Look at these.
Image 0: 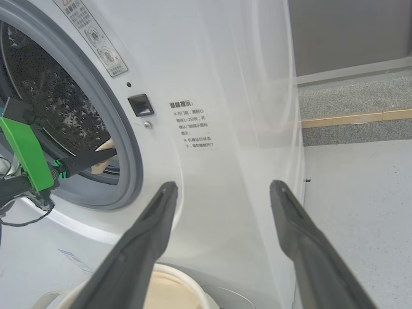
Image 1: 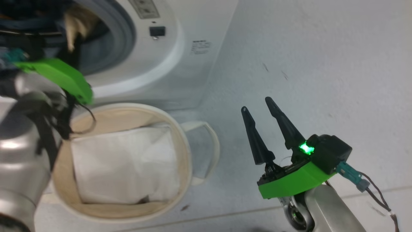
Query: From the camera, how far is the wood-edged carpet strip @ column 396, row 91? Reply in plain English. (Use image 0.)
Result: Approximately 78.2 centimeters.
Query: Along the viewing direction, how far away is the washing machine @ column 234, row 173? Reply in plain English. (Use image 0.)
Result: 22.8 centimeters.
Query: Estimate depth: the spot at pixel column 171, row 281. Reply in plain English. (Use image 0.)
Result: Maybe 39.0 centimeters.
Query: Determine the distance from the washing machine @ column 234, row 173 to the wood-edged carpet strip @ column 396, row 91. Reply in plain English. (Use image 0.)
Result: Just about 89.7 centimeters.
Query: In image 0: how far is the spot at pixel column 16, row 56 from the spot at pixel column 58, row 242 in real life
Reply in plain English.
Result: It's about 42.3 centimeters.
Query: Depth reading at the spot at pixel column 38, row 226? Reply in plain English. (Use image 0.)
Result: 56.3 centimeters, roughly.
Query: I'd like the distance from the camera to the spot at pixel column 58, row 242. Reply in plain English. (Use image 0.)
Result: Looks like 58.9 centimeters.
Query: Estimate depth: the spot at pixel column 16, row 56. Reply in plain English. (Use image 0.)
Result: The depth is 43.1 centimeters.
